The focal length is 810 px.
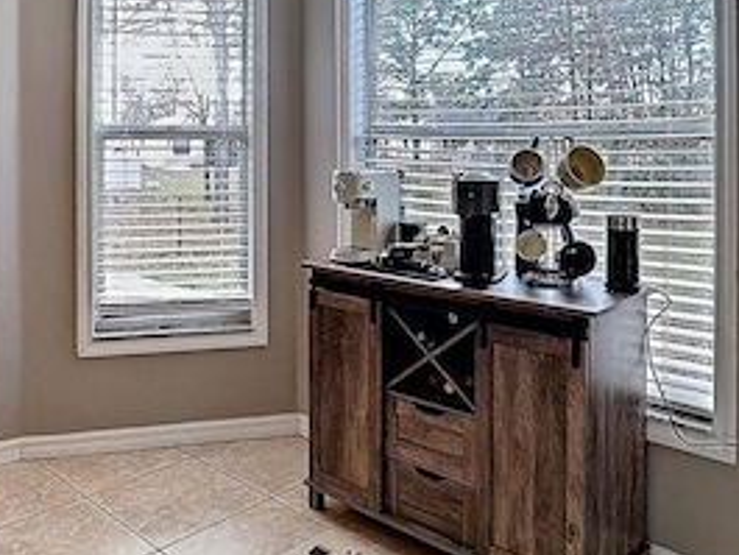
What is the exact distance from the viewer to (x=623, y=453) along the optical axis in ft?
7.78

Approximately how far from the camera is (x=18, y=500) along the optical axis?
293cm

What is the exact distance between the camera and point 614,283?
94.1 inches

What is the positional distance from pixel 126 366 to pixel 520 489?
173 cm

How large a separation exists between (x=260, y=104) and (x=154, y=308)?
0.94 meters

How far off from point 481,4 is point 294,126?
3.24ft

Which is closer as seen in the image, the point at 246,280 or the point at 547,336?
the point at 547,336

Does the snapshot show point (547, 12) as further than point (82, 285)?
No

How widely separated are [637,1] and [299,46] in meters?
1.44

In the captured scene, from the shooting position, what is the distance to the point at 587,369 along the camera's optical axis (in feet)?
7.08

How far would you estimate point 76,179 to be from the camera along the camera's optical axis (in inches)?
124

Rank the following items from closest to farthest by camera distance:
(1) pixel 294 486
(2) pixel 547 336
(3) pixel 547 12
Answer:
(2) pixel 547 336 → (3) pixel 547 12 → (1) pixel 294 486

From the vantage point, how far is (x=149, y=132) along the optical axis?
3197mm

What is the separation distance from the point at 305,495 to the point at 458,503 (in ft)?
2.40

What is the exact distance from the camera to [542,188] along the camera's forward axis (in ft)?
8.26

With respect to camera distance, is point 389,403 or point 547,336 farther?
point 389,403

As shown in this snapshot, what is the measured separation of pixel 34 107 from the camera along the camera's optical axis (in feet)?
10.0

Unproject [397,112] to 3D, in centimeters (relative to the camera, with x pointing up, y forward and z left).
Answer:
(64, 306, -10)

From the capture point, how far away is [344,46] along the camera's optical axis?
315 centimetres

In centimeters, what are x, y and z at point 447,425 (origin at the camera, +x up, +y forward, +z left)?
(-40, 247, -22)

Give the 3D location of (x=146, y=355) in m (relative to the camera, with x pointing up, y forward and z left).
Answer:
(-0.30, 3.35, 0.91)

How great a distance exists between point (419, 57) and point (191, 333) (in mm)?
1457

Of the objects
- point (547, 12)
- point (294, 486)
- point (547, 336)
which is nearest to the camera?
point (547, 336)
